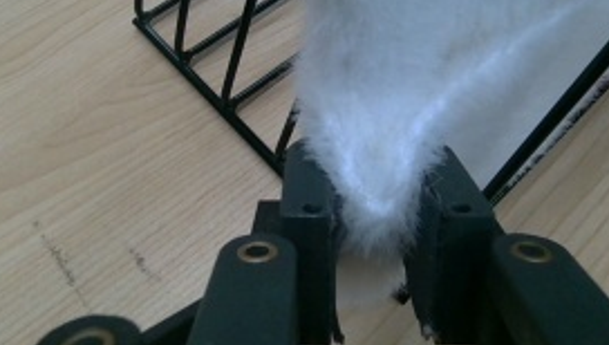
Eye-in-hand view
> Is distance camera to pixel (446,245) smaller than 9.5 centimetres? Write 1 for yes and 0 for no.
1
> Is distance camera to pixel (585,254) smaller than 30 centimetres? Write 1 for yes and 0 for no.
1
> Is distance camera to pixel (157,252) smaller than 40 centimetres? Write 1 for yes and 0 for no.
1
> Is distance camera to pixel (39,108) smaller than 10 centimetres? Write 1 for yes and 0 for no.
0
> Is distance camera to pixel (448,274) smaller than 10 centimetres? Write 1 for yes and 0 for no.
1
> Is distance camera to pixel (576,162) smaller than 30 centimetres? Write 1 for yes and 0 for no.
1
